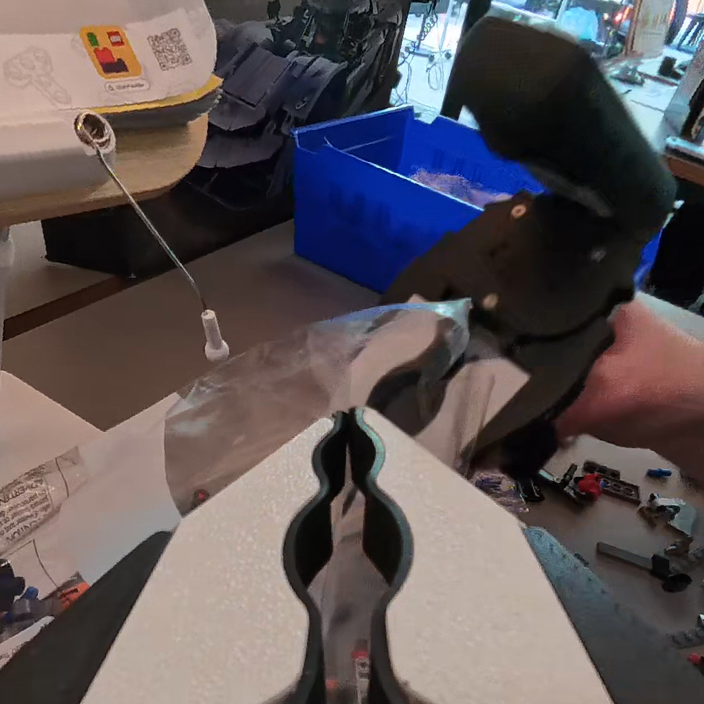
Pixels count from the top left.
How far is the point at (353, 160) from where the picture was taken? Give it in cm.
51 cm
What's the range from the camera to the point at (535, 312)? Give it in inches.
10 in
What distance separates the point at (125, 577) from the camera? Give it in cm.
8 cm
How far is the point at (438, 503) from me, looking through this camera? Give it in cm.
10 cm
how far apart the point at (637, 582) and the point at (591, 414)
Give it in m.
0.13 m
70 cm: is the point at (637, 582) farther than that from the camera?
No
